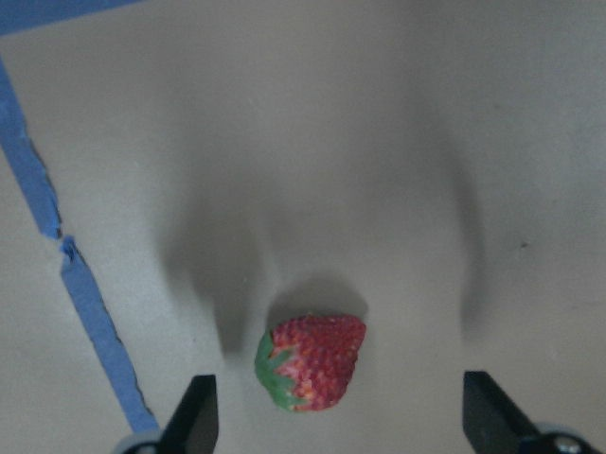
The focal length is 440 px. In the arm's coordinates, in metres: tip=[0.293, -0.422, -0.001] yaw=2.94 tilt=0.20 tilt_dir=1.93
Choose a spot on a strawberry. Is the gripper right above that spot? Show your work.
Strawberry: at (306, 358)
Spot straight below the gripper: (334, 373)
Gap right in the picture: about -0.013 m
Gap up in the picture: about 0.024 m
Picture right, in the arm's axes = (cos(yaw), sin(yaw)) = (cos(2.94), sin(2.94)) = (-0.980, 0.200)
Picture up, in the arm's axes = (-sin(yaw), cos(yaw)) = (-0.200, -0.980)
Move = gap right * picture right + gap up * picture up = -0.013 * (-0.980, 0.200) + 0.024 * (-0.200, -0.980) = (0.008, -0.026) m
Target = tip + move = (0.293, -0.422) + (0.008, -0.026) = (0.301, -0.448) m
Length of the move = sqrt(0.008^2 + (-0.026)^2) = 0.027 m
Lined up (within 0.02 m)? 0.027 >= 0.02, so no
